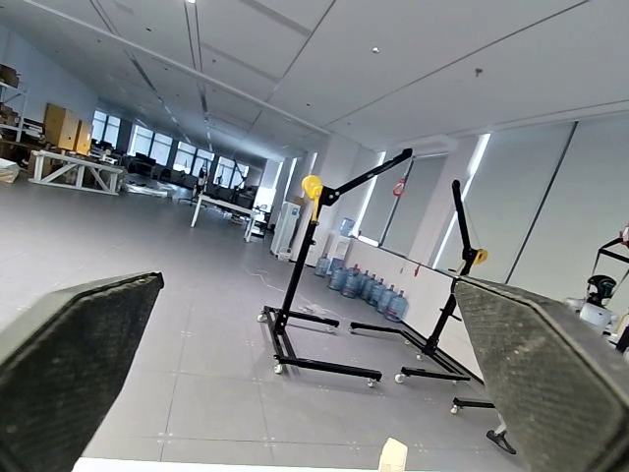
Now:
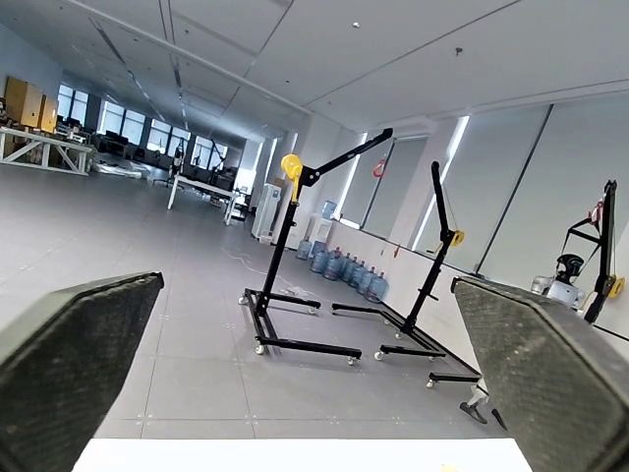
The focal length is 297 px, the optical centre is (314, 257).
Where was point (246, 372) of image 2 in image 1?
[264, 391]
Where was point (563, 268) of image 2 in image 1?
[594, 290]
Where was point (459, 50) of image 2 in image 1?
[479, 71]
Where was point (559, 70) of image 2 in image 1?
[583, 88]
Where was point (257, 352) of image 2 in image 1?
[275, 371]
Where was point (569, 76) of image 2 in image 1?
[593, 94]
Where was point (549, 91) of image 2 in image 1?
[573, 109]
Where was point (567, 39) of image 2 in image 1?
[590, 58]
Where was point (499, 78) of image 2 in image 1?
[520, 97]
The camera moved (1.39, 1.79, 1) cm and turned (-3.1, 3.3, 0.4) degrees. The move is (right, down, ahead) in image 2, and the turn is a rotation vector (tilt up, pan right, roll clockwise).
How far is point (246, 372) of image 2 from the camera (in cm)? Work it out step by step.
Match in image 1: (264, 391)
Lens distortion: small
Without the rotation = (264, 391) rotated by (3.1, -3.3, -0.4) degrees = (248, 374)
Parallax in x = 248 − 246 = 2 px, too small to triangulate
Estimated depth ≈ 176.7 cm
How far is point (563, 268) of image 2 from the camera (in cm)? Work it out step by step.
Match in image 1: (594, 290)
Lens distortion: small
Without the rotation = (594, 290) rotated by (3.1, -3.3, -0.4) degrees = (562, 271)
Parallax in y = 271 − 268 = 3 px, too small to triangulate
Estimated depth ≈ 172.2 cm
